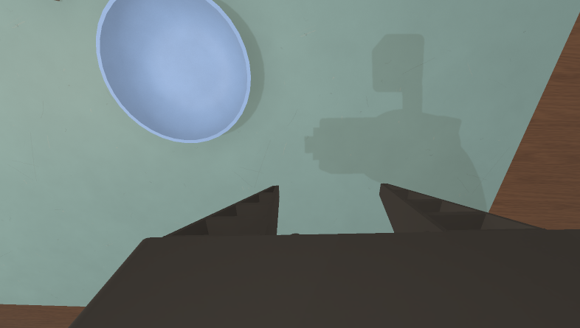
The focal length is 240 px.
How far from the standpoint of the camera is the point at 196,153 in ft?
0.875

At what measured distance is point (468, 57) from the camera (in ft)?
0.704

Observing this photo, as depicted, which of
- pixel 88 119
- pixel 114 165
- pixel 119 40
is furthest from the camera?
pixel 114 165

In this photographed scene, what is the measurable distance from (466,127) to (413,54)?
0.098 m

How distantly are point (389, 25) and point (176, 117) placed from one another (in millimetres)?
216

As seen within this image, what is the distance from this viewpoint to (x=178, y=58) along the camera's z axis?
22.3cm

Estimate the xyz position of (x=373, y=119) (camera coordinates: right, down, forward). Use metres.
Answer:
(0.086, -0.046, 0.242)

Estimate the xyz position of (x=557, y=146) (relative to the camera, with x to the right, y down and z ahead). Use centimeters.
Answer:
(122.2, -8.1, 104.1)

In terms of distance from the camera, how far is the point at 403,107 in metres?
0.236

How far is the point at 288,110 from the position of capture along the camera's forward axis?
0.242 m

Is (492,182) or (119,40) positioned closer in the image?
(119,40)

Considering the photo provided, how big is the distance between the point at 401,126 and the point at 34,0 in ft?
1.156

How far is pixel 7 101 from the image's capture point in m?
0.251

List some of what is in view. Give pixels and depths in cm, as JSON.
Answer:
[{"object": "bowl", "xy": [173, 63], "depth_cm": 22.5}]

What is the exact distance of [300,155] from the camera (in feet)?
0.860

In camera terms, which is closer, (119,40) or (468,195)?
(119,40)

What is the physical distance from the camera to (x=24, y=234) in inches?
12.87

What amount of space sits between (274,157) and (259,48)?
10.9 cm
